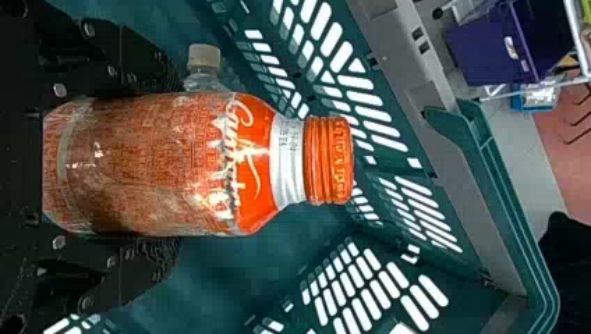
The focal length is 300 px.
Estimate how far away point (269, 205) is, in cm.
13.4
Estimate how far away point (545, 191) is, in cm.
245.1
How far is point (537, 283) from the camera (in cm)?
20.2
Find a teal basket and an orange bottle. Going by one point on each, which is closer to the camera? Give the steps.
Teal basket: pixel (416, 260), depth ≈ 33.0 cm
Orange bottle: pixel (186, 163), depth ≈ 12.2 cm
Comparison: 12.2 < 33.0
Closer: orange bottle
